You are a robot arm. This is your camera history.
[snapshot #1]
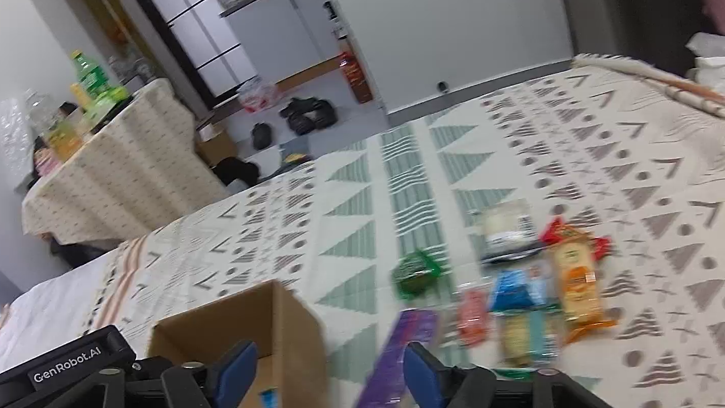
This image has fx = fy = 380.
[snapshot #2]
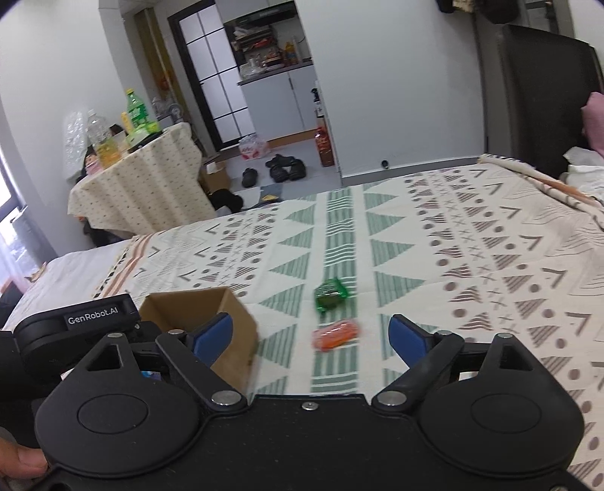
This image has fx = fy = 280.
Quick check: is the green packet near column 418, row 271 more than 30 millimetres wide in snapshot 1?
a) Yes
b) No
a) Yes
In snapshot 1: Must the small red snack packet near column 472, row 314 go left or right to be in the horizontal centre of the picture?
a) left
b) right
a) left
